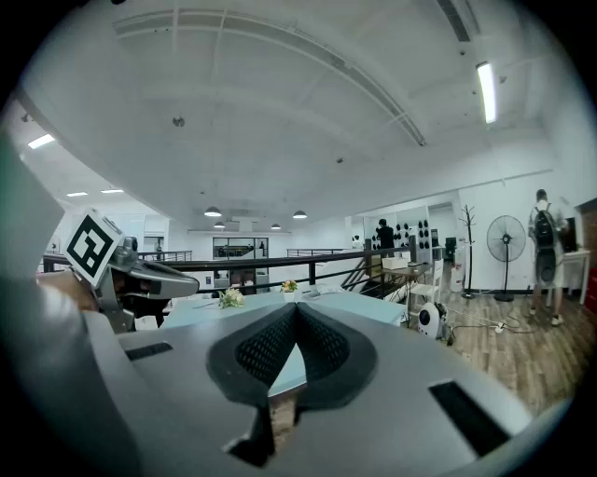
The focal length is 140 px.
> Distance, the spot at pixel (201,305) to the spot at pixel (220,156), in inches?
roughly 139in
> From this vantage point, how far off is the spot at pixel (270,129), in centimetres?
The depth is 254cm.
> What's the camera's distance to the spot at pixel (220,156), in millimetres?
2937mm from the camera.
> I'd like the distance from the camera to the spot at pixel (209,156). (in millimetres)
Roughly 2841mm from the viewpoint.
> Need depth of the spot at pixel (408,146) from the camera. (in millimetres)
Roughly 2665mm.
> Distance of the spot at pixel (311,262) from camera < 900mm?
No
